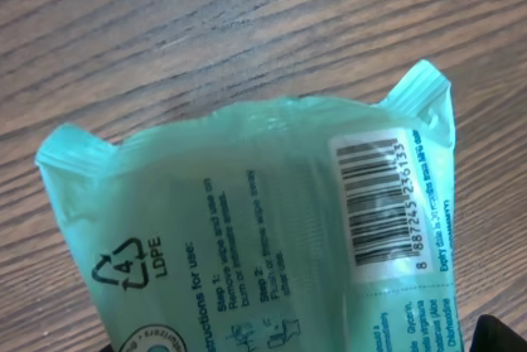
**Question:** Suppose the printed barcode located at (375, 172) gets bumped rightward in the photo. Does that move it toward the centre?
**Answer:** No.

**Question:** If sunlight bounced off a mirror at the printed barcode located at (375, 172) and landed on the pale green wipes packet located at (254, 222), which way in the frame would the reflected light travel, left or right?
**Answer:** Left.

